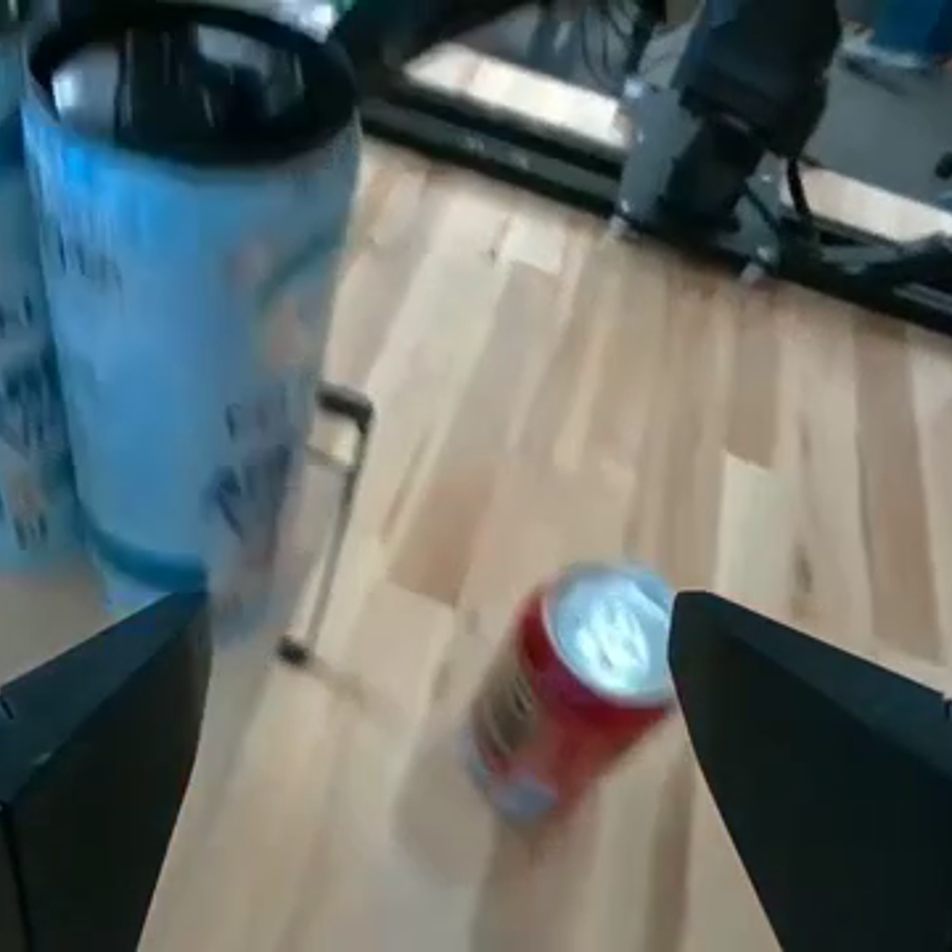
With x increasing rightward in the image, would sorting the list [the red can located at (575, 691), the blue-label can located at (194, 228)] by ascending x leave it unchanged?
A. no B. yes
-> A
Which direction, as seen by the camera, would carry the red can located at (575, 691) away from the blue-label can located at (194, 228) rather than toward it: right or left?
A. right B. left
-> A
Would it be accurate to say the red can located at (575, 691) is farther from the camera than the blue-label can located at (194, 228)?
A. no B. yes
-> B
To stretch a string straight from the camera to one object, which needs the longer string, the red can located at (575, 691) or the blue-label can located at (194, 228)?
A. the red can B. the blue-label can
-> A
